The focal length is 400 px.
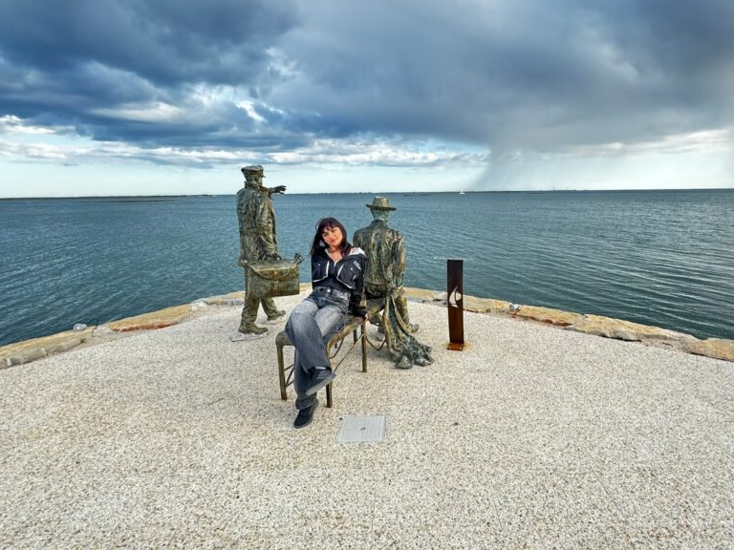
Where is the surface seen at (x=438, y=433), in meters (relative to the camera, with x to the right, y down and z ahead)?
(0.89, 1.92, 4.78)

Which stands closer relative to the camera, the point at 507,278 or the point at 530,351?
the point at 530,351

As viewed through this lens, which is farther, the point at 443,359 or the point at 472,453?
the point at 443,359

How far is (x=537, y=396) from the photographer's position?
5519 millimetres

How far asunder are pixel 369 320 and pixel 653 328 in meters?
6.40

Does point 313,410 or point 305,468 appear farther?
point 313,410

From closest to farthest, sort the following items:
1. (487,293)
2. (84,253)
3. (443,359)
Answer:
(443,359) → (487,293) → (84,253)

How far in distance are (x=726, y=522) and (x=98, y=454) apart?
251 inches

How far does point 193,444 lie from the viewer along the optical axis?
16.2ft

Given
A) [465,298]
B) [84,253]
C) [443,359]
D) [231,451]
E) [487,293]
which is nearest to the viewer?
[231,451]

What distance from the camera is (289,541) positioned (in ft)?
11.3

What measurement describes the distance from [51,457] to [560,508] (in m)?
5.42

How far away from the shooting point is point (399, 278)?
6974mm

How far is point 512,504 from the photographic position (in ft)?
11.8

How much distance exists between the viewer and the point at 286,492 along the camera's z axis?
399 cm

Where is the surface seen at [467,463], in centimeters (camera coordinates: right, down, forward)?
(110, 203, 419)

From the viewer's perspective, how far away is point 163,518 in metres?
3.83

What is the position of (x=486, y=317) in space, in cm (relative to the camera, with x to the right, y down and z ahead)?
(294, 103, 937)

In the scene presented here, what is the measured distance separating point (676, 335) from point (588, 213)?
2986 inches

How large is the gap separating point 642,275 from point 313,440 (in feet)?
72.5

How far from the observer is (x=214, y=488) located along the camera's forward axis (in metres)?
4.15

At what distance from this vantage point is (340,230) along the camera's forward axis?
5809 mm

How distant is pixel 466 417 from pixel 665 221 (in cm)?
6242
